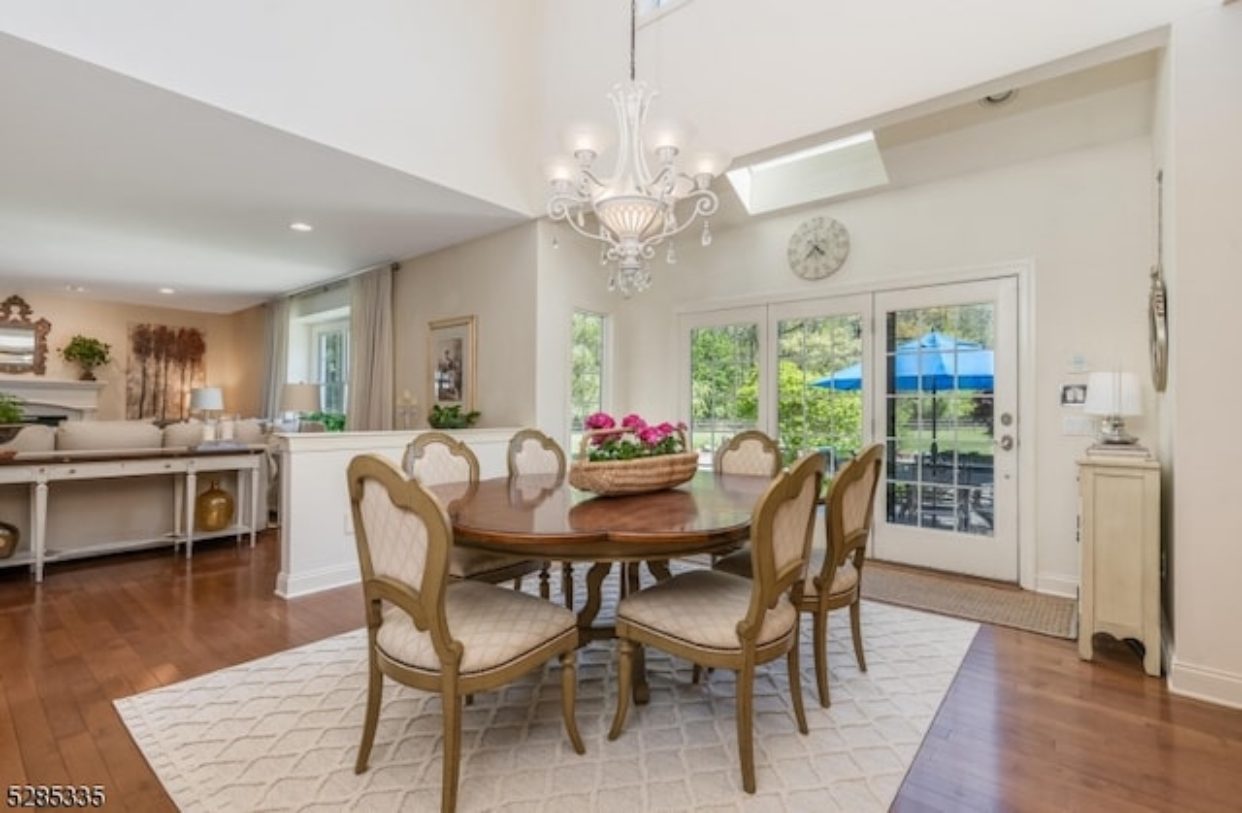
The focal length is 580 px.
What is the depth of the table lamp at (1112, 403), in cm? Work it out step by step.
Edges: (1112, 371), (1112, 445)
True span ≈ 36.7 cm
Span in the image = 445 - 371 = 74 px
Distance = focal length × true span / span in the image = 580 × 36.7 / 74 = 287.6 cm
